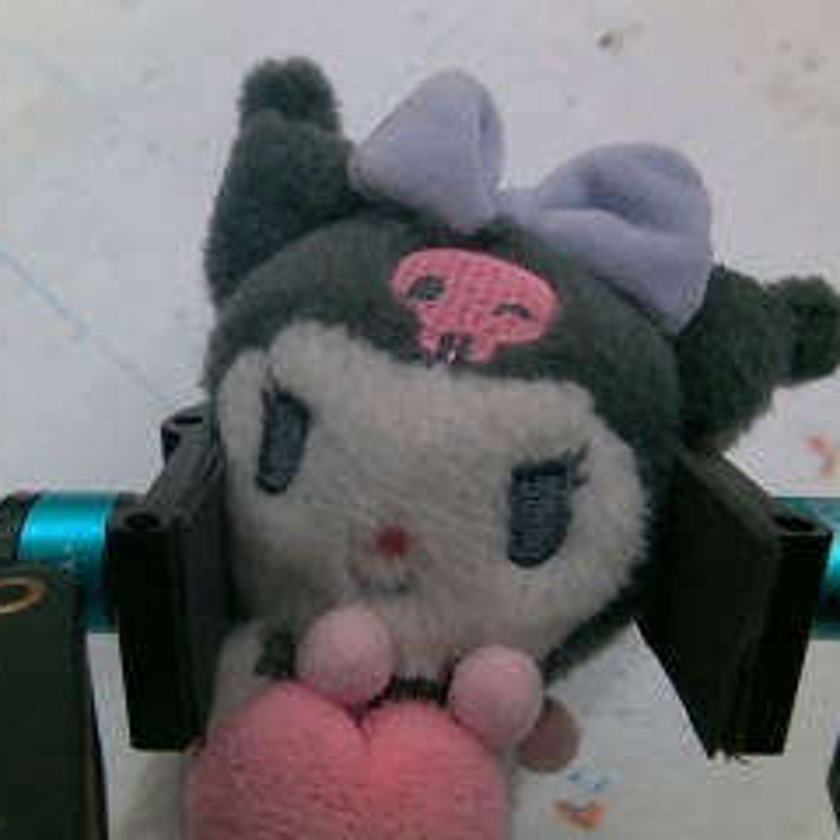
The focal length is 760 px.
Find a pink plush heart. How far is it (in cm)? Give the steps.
Position in the image: (309, 775)
Endpoints: (197, 761), (495, 761)
Size in the image = 495 - 197 = 298 px
Real size ~ 2.9 cm
Depth = focal length * real size / size in the image = 760 * 2.9 / 298 = 7.4 cm
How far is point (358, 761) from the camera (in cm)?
7.0
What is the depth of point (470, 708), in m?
0.074
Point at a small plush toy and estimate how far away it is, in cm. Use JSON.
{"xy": [484, 341], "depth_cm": 7.6}
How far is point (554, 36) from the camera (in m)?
0.218
